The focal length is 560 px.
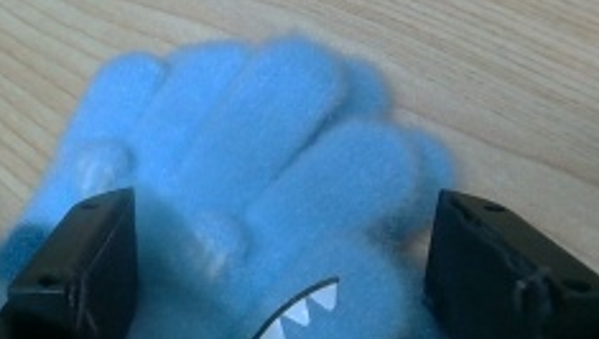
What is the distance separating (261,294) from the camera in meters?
0.097

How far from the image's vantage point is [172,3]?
0.150m

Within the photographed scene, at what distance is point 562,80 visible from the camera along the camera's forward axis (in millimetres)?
130

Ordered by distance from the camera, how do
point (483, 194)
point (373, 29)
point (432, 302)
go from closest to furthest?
point (432, 302) → point (483, 194) → point (373, 29)

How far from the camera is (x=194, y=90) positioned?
11.9cm

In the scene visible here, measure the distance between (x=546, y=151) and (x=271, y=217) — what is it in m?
0.060

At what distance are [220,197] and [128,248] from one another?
2.6 centimetres

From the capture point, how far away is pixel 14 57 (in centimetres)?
14.8

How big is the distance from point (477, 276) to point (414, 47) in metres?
0.072

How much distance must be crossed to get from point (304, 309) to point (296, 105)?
0.138 ft

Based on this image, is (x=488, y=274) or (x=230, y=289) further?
(x=230, y=289)

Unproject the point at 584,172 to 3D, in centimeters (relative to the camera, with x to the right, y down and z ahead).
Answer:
(5.7, 0.1, 12.0)

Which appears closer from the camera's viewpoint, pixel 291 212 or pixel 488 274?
pixel 488 274

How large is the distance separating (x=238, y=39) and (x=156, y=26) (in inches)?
0.92

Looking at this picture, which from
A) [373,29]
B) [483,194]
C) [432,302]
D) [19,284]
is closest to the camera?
[19,284]

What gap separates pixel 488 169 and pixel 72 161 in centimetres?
8.4

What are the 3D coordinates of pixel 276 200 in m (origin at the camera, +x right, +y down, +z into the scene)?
(-0.005, 0.006, 0.108)

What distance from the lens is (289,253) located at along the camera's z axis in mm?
101

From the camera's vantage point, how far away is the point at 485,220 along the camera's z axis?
0.081m

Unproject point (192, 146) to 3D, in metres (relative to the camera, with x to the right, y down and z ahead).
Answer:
(-0.022, -0.005, 0.113)

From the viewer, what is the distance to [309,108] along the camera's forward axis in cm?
11.5

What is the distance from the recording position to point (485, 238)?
0.257ft
